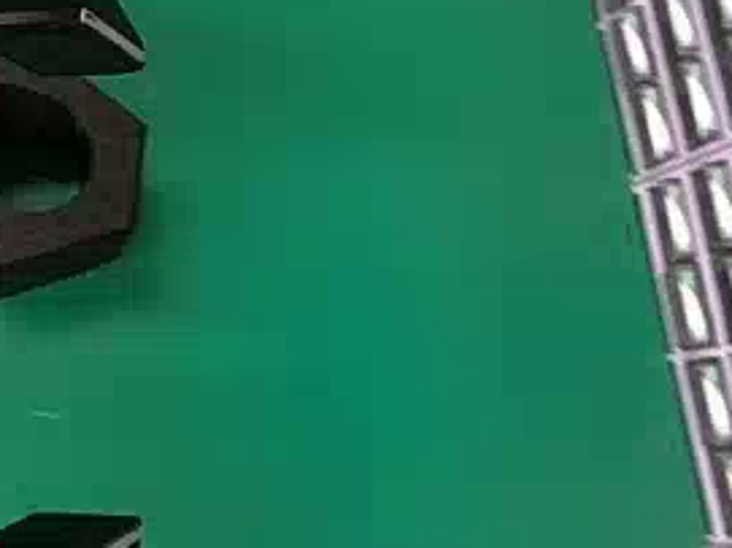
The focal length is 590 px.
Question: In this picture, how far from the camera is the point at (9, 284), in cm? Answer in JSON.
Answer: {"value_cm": 24.8}

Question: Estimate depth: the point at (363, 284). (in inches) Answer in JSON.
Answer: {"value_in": 14.0}

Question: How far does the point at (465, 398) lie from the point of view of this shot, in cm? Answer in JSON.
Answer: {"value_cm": 37.4}

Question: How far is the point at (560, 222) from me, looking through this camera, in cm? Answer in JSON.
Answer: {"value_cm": 46.3}

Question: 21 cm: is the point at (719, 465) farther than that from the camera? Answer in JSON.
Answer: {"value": true}

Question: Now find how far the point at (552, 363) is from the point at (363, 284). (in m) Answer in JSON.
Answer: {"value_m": 0.165}

